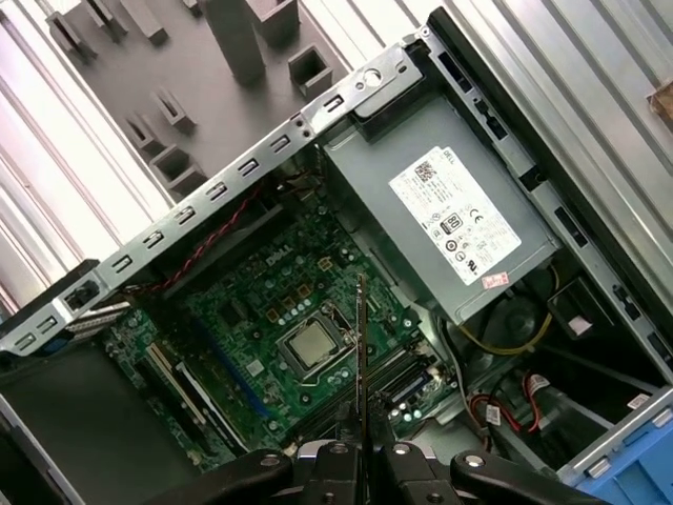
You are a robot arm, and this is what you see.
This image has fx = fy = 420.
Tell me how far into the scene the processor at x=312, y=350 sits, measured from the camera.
38.1 centimetres
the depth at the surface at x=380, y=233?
27.0 centimetres
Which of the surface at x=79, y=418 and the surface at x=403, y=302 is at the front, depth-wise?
The surface at x=79, y=418
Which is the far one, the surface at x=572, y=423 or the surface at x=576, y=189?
The surface at x=572, y=423
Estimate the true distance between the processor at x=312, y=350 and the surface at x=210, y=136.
22.4 centimetres
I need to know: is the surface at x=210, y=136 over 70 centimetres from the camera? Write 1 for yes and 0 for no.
0
